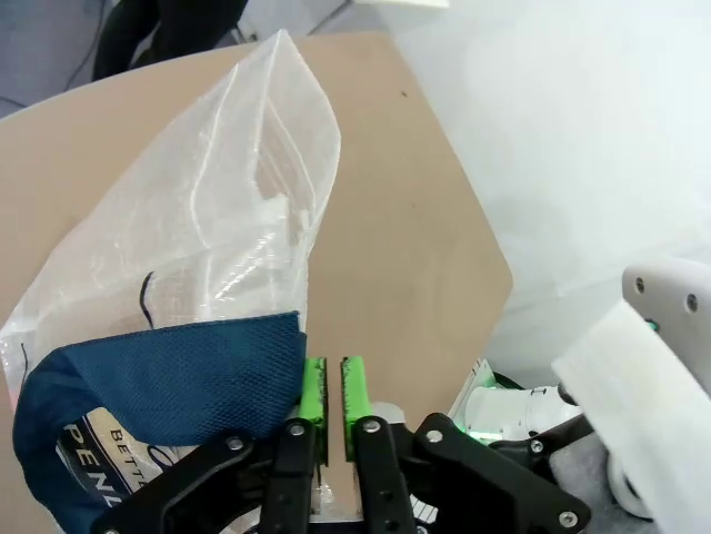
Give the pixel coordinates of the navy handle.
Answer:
(154, 377)

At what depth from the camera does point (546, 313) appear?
52.65 inches

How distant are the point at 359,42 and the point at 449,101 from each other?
24.82 inches

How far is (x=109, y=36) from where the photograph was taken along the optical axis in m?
0.823

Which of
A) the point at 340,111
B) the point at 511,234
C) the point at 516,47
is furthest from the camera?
the point at 511,234

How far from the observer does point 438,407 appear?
571 millimetres

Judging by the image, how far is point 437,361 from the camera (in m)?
0.591

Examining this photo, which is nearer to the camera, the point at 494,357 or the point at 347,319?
the point at 347,319

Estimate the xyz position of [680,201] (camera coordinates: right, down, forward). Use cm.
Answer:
(90.2, -24.4, 87.6)

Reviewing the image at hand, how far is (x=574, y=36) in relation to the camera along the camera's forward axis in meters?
0.855

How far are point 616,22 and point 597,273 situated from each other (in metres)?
0.777

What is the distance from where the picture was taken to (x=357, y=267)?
1.668 feet

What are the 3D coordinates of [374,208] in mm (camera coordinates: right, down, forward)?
(16, -110, 553)

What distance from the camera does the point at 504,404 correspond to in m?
0.756

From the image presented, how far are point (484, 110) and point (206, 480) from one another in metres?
1.246

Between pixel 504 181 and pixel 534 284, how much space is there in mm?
373

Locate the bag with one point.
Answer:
[211,223]

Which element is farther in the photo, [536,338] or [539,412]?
[536,338]

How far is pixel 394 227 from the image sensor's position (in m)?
0.578
